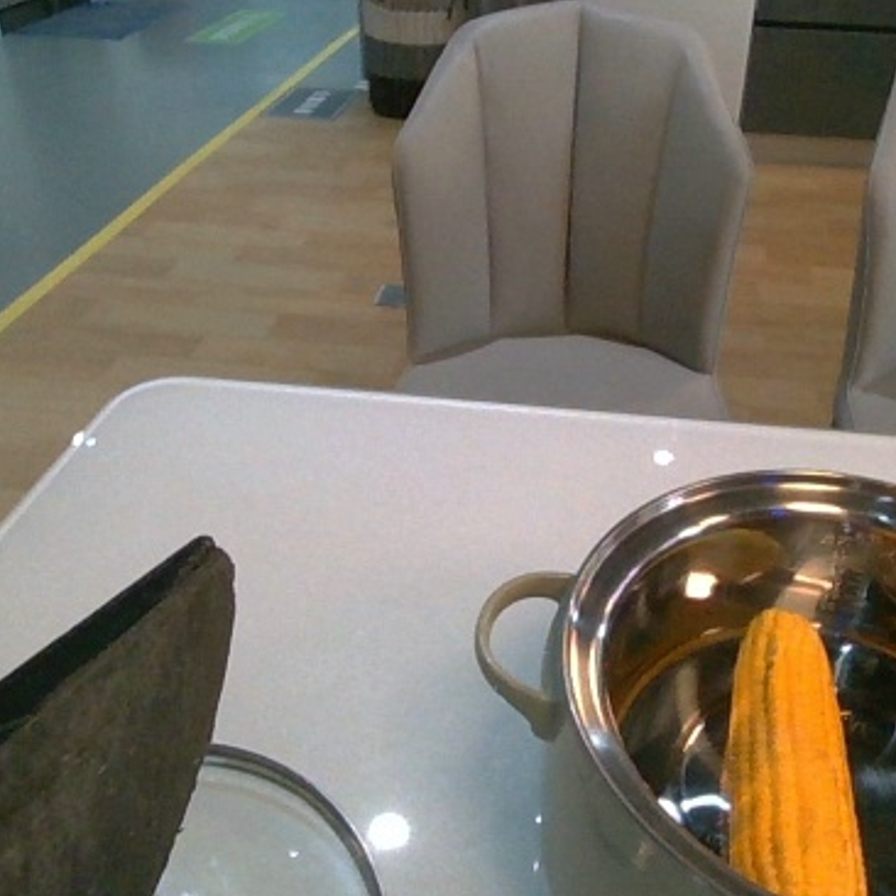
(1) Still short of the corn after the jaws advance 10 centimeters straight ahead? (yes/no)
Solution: Yes
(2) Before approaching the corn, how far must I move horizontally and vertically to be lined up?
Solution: Right 8.4 centimeters and down 25.5 centimeters
